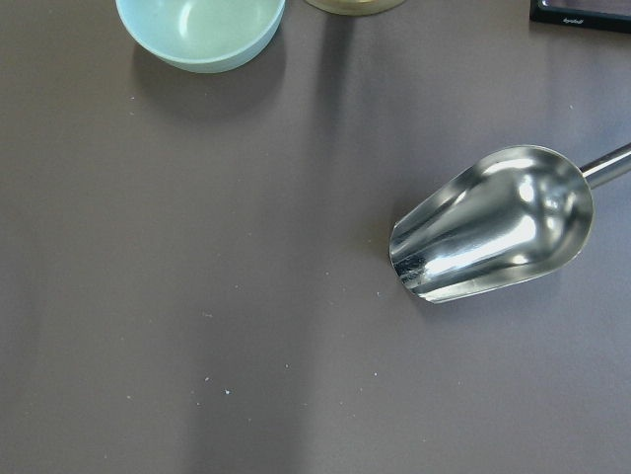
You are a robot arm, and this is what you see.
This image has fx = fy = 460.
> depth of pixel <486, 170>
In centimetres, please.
approximately 35.1 centimetres
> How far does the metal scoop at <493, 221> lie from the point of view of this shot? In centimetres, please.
approximately 34.5 centimetres
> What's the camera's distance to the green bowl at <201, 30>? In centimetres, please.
approximately 39.9 centimetres
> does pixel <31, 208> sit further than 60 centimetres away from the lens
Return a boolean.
false
